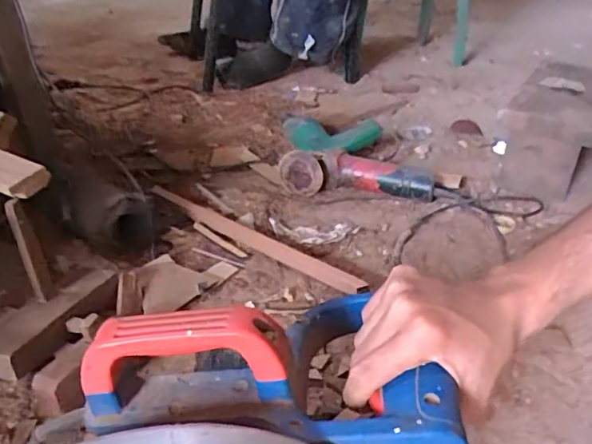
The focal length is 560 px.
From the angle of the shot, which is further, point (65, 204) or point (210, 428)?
point (65, 204)

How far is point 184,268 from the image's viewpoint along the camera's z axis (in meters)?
0.84

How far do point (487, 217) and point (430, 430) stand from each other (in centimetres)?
71.8

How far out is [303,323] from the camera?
1.303ft

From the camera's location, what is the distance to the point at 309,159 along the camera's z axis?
101.5 cm

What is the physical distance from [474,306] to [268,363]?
13.9 cm

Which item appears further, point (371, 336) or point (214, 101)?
point (214, 101)

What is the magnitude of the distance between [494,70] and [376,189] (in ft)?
2.61

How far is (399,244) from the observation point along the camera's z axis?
900 mm

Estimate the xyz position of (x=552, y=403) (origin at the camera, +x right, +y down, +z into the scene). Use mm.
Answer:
(294, 208, 640)

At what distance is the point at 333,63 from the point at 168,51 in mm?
763

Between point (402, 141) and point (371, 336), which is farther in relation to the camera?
point (402, 141)

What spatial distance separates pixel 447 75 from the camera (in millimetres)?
1579

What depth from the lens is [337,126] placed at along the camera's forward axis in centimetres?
129.1

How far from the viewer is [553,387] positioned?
26.06 inches

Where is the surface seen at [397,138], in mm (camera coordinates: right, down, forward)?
(221, -182, 1218)

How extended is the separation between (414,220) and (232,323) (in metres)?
0.68

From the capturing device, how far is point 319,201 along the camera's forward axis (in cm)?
102.3

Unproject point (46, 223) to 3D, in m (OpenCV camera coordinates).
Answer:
(-0.397, 0.002, 0.889)

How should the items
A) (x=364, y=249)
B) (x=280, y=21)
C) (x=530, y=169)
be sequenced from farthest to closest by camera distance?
(x=280, y=21)
(x=530, y=169)
(x=364, y=249)

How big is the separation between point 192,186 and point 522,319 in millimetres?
795

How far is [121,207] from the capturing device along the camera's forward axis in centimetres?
85.8

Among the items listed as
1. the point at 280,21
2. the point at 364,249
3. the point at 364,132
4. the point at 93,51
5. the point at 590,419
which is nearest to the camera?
the point at 590,419
